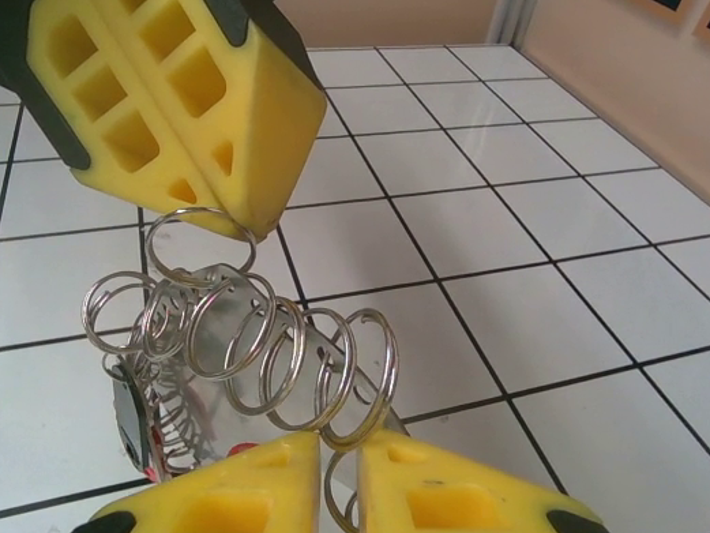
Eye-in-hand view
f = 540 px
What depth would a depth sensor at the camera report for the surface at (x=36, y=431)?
27.1 cm.

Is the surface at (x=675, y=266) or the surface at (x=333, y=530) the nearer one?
The surface at (x=333, y=530).

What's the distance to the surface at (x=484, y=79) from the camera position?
65.7 cm.

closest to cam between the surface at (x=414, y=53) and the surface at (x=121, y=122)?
The surface at (x=121, y=122).

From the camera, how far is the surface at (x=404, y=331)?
35.4 cm.

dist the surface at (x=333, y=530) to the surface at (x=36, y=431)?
16.1 cm.

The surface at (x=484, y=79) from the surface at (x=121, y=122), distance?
61.9 cm.

